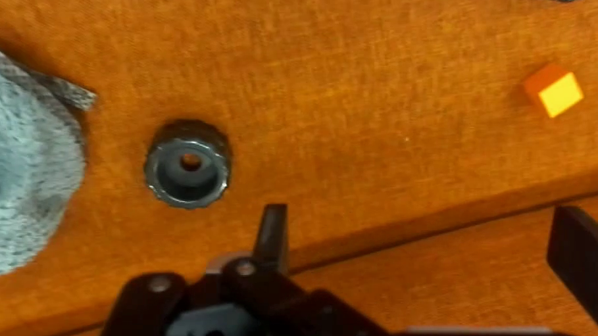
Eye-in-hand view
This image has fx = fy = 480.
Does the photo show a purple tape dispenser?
nope
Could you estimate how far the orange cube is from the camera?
about 13.2 inches
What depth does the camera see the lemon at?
no lemon visible
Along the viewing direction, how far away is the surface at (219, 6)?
about 12.3 inches
